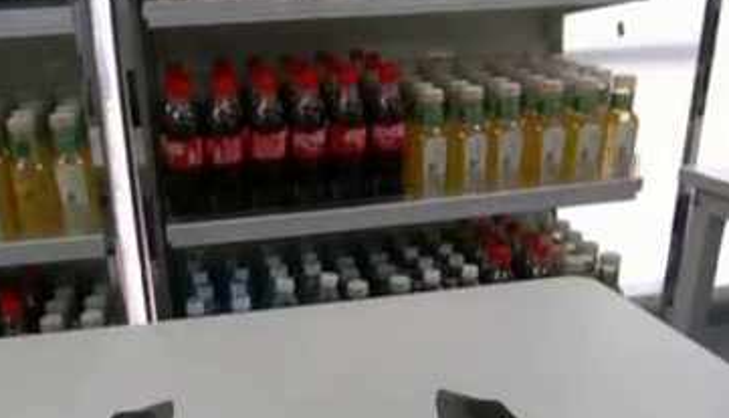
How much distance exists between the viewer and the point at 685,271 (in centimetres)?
118.8

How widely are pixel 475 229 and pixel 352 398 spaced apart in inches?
37.81

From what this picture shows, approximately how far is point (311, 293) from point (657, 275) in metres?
1.277

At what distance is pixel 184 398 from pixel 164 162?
0.682 m

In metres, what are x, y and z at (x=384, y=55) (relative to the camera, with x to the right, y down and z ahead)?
(0.037, -0.325, 1.477)

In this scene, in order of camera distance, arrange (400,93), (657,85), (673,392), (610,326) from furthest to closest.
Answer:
(657,85), (400,93), (610,326), (673,392)

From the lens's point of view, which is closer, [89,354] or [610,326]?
[89,354]

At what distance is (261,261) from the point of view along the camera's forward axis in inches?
51.94

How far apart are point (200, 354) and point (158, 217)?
0.548 metres

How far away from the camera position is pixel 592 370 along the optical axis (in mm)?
534

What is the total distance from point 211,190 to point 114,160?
217 mm

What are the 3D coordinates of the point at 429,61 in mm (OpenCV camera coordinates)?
(130, -309, 1473)

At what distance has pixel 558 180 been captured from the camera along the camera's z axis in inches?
50.49

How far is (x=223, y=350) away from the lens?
1.825 feet

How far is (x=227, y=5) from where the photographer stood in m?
1.063

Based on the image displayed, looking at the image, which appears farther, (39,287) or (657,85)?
(657,85)

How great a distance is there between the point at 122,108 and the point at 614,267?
947 millimetres

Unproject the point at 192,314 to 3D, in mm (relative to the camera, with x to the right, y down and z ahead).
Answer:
(-305, 185, 1147)

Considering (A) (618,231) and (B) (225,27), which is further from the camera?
(A) (618,231)

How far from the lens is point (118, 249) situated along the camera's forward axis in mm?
965

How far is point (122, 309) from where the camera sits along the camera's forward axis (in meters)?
0.998

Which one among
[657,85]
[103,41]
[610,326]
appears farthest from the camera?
[657,85]

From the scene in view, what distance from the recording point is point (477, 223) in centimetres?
143.5
